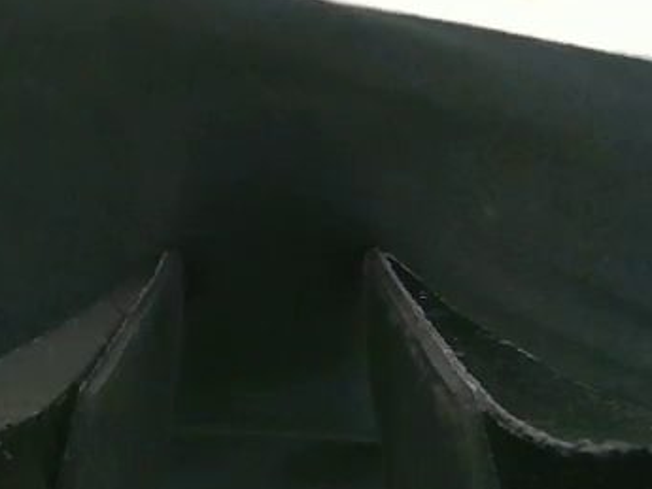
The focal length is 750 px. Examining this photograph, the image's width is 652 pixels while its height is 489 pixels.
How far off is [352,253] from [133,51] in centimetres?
6.2

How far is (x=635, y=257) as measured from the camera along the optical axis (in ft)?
0.566

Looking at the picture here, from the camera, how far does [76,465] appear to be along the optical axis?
2.93 inches

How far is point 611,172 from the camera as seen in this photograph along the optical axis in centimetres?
16.2

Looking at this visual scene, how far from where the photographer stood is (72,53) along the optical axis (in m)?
0.135

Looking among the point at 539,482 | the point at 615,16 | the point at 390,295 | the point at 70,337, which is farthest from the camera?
the point at 615,16

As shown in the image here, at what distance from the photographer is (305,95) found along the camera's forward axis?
0.480ft

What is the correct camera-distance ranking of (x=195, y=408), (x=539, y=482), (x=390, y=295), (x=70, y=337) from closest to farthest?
(x=539, y=482) → (x=70, y=337) → (x=390, y=295) → (x=195, y=408)

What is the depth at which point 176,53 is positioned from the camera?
0.138 m

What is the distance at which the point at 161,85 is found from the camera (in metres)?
0.141

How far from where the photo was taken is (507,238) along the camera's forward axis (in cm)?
16.6

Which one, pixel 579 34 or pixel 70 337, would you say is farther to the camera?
pixel 579 34

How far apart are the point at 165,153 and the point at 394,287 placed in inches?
2.20

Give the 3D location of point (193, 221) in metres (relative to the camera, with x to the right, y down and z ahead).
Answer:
(-0.028, -0.005, 0.154)

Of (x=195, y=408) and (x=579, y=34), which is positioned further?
(x=195, y=408)

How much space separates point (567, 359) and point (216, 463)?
0.086 metres

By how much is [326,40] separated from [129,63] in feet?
0.125

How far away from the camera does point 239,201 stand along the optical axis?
0.153 metres

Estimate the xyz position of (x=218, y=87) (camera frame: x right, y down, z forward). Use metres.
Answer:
(-0.021, -0.031, 0.143)

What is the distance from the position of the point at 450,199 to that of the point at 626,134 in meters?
0.039

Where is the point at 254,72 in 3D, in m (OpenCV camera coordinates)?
(-0.014, -0.034, 0.142)

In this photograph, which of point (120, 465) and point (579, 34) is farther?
point (579, 34)

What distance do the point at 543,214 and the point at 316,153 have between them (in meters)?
0.052
